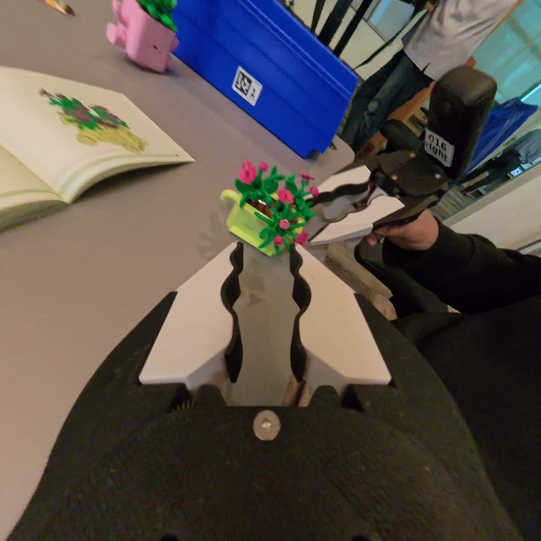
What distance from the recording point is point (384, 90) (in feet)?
4.96

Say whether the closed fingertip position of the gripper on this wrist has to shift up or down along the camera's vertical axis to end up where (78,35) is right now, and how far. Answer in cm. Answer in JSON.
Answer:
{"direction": "up", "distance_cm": 24.8}

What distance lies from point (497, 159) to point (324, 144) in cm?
528.5

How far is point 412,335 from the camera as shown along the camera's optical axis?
0.830 ft

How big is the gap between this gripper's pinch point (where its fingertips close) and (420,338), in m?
0.21

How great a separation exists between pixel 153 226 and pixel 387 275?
355mm

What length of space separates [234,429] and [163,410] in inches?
0.77

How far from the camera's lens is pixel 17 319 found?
0.394 feet

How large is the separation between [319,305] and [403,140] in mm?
2129

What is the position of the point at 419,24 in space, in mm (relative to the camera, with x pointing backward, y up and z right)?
(-1301, 1410, 852)

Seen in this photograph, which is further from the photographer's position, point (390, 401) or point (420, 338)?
point (420, 338)

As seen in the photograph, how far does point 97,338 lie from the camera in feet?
0.44

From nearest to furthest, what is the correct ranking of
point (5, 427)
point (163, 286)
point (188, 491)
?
point (188, 491), point (5, 427), point (163, 286)

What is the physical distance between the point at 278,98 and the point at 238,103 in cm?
6.9

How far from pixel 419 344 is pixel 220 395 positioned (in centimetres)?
25.6

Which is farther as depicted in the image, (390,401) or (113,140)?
(113,140)

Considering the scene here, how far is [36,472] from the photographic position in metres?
0.10

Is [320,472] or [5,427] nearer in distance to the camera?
[320,472]

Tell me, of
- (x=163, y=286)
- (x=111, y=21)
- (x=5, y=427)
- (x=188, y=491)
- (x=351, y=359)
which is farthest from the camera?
(x=111, y=21)

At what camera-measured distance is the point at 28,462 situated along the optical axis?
0.328 ft

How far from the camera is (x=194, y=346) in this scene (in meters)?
0.07

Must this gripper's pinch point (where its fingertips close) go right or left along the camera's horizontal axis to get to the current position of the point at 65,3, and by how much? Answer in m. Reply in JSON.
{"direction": "left", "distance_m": 0.245}

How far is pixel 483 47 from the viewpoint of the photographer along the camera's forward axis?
144.04 inches

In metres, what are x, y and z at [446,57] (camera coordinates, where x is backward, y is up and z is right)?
(-1.273, 1.193, 0.987)

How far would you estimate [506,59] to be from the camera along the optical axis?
12.082ft

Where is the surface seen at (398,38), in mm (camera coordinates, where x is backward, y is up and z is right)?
(-4256, 4356, 2406)

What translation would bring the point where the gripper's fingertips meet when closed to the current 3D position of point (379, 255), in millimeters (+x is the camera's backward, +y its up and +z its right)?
(-256, 12, 197)
